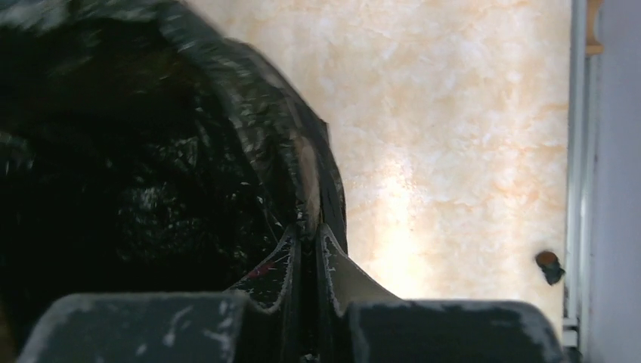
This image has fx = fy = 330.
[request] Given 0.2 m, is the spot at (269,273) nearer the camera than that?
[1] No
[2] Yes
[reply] 2
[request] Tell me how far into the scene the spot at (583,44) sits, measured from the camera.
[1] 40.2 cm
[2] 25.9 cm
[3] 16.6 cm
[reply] 1
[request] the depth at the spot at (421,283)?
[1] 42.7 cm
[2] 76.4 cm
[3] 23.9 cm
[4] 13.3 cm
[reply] 1
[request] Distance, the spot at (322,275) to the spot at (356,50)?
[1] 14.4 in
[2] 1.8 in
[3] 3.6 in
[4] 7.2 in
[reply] 1
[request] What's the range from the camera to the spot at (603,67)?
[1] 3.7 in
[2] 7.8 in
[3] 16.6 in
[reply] 3
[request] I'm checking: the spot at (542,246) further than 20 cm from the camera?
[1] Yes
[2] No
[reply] 1
